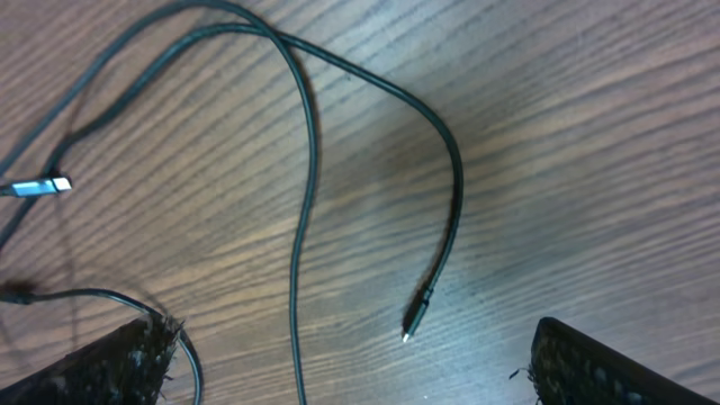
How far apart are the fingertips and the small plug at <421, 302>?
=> 4.8 inches.
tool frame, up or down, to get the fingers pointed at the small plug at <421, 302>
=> Down.
